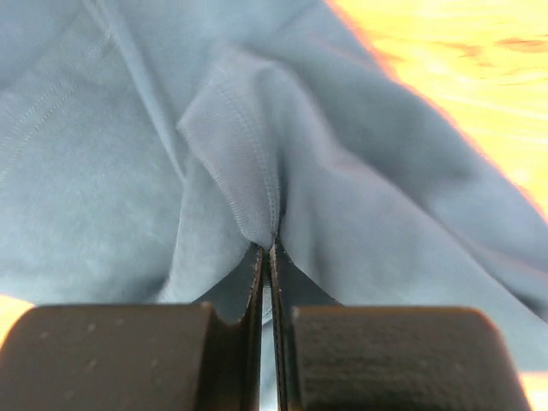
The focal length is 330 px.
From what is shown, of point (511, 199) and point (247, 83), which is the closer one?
point (247, 83)

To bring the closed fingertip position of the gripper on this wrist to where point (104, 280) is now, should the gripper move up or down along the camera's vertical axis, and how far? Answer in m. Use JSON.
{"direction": "down", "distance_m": 0.026}

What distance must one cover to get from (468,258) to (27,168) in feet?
0.866

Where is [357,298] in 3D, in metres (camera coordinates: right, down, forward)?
(0.053, 0.057, 0.200)

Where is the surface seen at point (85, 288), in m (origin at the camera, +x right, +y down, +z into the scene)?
(-0.113, 0.051, 0.201)

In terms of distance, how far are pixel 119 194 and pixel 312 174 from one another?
0.113 m

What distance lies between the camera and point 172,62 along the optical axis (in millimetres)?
178

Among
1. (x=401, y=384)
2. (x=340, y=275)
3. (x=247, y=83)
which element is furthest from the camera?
(x=340, y=275)

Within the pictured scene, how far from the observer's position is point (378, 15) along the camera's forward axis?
0.183 m

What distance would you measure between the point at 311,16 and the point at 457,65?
0.308 ft

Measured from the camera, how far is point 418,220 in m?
0.194

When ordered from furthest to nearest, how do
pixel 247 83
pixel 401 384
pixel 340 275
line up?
pixel 340 275
pixel 247 83
pixel 401 384

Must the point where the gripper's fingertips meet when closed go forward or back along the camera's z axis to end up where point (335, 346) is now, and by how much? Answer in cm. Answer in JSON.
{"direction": "back", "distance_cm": 11.8}

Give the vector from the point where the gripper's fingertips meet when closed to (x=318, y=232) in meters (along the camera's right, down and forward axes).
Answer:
(0.028, -0.004, 0.036)

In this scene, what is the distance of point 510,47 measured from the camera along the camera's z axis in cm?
19.7

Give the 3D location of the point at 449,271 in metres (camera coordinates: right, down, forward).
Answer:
(0.109, 0.041, 0.200)

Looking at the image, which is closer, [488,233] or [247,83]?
[247,83]

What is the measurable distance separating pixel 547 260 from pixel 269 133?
0.678 feet

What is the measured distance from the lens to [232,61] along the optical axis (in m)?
0.174

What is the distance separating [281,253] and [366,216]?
8.1 cm

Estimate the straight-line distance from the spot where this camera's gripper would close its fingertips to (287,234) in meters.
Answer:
0.038

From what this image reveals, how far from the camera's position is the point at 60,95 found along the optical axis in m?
0.178

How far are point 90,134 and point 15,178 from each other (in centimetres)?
4.9

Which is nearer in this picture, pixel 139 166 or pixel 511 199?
pixel 139 166

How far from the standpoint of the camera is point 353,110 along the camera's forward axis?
0.191 metres

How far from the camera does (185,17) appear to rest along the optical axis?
0.173 meters

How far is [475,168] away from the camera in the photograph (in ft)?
0.672
